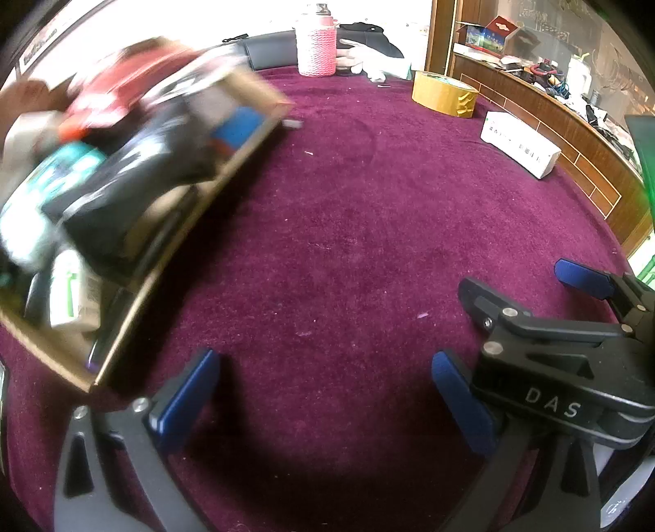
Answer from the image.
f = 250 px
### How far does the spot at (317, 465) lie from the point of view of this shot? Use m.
~0.086 m.

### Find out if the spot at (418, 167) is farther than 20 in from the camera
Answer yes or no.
No.

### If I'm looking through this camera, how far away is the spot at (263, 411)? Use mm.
~99 mm.

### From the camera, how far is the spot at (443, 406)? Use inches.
~3.9 in.

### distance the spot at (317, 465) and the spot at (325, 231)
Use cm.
~13.0 cm.

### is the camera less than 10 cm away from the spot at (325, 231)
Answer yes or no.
No.

